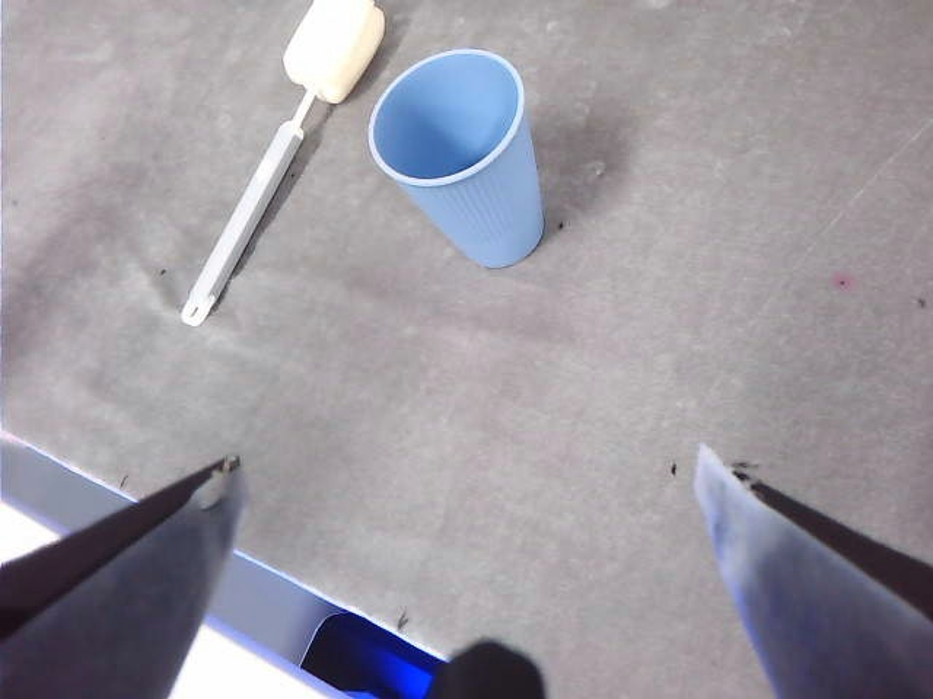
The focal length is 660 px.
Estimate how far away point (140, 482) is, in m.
0.433
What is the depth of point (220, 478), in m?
0.103
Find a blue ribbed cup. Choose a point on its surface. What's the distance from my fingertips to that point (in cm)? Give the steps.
Where the fingertips would meet: pixel (477, 474), depth: about 13.4 cm
Blue ribbed cup: pixel (448, 124), depth: about 37.9 cm
Forward = object depth - fingertip depth = 37.9 - 13.4 = 24.5 cm
Right of the fingertips: about -1.7 cm
Down from the fingertips: about -15.5 cm
Straight-line distance = sqrt(forward^2 + right^2 + down^2) = sqrt(24.5^2 + (-1.7)^2 + (-15.5)^2) = 29.0 cm
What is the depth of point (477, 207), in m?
0.333
